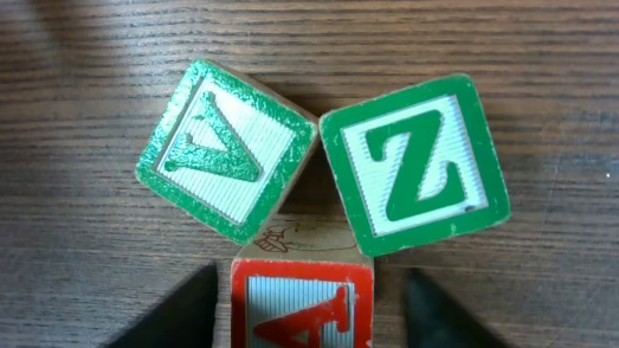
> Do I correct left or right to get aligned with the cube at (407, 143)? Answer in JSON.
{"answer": "right"}
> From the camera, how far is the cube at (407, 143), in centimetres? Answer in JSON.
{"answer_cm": 7.5}
